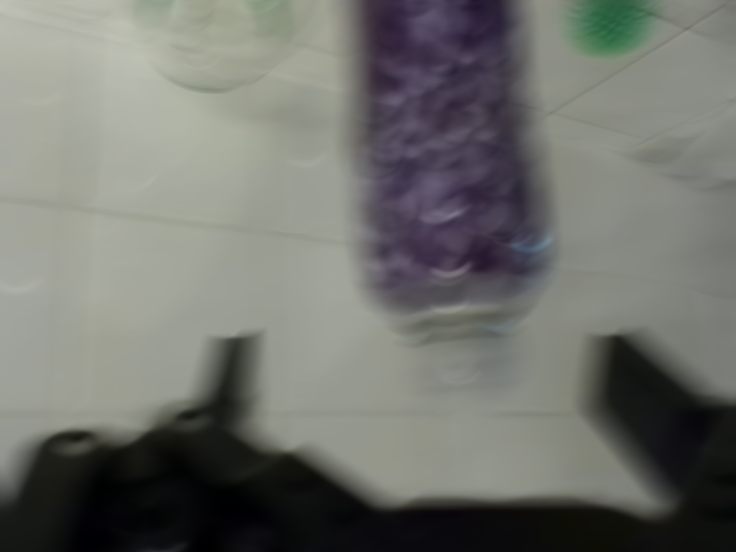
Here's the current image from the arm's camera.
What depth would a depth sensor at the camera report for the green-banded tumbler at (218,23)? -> 35.9 cm
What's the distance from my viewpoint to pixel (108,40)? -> 36.0 cm
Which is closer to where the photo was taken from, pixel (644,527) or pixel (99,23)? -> pixel (644,527)
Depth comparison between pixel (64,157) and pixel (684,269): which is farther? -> pixel (684,269)
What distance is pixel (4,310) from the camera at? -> 30.0 cm
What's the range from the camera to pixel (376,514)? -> 8.6 cm
